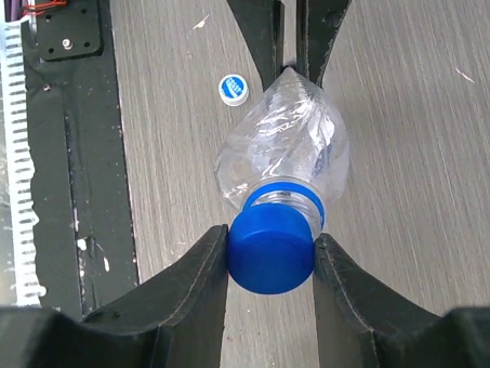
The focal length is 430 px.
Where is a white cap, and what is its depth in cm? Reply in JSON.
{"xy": [232, 86], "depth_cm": 44.2}
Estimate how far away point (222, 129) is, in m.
0.451
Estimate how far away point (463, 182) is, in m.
0.437
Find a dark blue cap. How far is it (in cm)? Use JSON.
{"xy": [270, 248], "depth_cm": 13.1}
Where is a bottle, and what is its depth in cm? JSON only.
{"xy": [282, 161], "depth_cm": 17.6}
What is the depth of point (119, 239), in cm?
43.9
